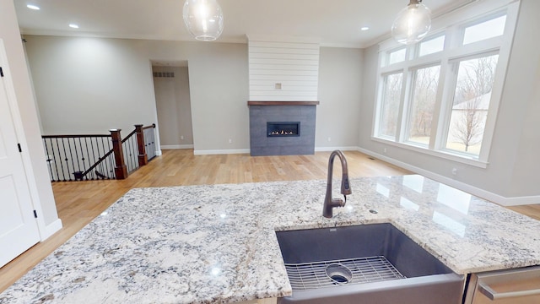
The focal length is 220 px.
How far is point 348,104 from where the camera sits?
640cm

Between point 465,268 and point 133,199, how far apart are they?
60.8 inches

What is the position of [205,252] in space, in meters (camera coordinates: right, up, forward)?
(-0.23, -0.36, 0.81)

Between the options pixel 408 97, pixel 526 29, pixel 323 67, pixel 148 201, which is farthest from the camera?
pixel 323 67

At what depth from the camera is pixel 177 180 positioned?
13.4 feet

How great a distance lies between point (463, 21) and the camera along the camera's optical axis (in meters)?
3.47

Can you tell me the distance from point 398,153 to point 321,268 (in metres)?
4.71

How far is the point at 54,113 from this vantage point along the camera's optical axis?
5332mm

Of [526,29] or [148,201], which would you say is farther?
[526,29]

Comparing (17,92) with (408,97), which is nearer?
(17,92)

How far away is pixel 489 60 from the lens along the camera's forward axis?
324 centimetres

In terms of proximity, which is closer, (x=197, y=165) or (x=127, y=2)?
(x=127, y=2)

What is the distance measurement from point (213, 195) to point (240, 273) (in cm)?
70

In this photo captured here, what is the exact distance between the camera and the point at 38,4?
11.7ft

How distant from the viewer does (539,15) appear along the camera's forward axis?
263cm

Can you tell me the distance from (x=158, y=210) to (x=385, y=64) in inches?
237

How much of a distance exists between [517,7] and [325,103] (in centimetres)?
387

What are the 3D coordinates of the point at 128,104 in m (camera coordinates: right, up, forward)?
(-3.52, 1.19, 5.57)

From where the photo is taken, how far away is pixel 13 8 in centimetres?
210

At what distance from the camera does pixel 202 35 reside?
1.77 meters

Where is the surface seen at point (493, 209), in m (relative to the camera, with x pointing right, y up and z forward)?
(1.16, -0.30, 1.16)

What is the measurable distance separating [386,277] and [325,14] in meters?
4.33

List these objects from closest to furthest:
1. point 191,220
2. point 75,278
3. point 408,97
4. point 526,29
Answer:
point 75,278
point 191,220
point 526,29
point 408,97
